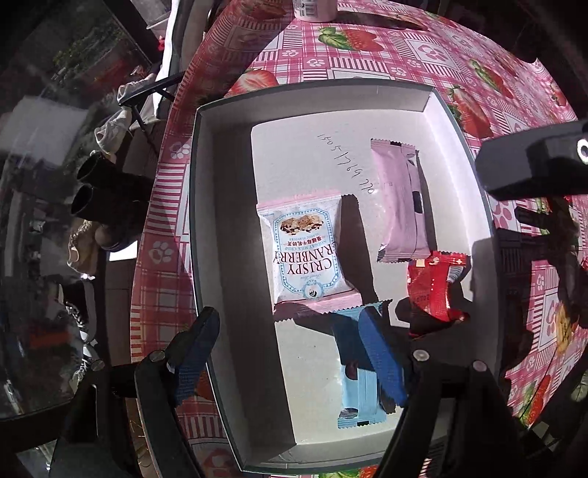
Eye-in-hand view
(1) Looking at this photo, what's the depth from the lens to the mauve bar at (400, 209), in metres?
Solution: 0.127 metres
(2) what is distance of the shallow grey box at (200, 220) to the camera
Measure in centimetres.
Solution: 13.3 centimetres
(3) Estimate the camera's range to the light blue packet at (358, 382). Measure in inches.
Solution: 4.6 inches
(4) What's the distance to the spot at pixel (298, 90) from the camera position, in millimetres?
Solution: 134 millimetres
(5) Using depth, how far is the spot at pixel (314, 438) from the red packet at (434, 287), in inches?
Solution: 5.5 inches
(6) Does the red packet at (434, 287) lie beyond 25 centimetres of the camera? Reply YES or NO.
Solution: NO
